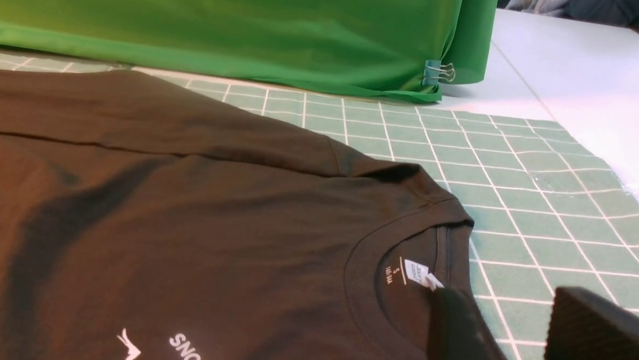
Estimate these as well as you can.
* **the collar at <383, 239> / the surface at <38, 253> distance (cm):** 25
* **depth of the collar at <383, 239> (cm):** 40
* **the surface at <39, 168> z distance from camera (cm):** 42
* **measured depth of the neck label at <417, 271> (cm):** 37
* **farther one between the surface at <147, 220> and the surface at <568, 43>:** surface at <568, 43>
* **real distance the neck label at <417, 271> to the surface at <568, 43> (cm):** 96
